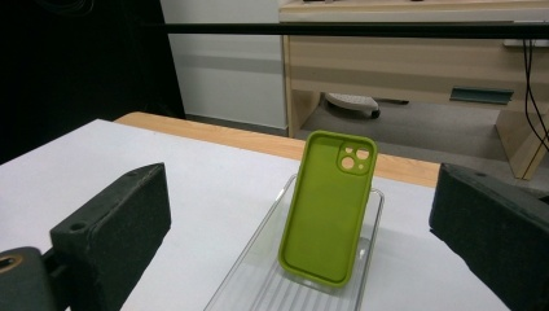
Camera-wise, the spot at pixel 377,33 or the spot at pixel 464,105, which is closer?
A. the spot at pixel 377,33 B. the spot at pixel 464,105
A
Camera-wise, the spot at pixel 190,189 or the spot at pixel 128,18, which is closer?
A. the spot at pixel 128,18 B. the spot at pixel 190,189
B
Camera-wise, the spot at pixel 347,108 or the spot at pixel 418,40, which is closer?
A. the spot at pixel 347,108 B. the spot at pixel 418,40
B
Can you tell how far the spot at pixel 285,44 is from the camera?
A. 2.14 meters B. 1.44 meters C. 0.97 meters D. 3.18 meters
B
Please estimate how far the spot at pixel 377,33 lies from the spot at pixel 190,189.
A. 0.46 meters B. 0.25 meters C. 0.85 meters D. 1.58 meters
C
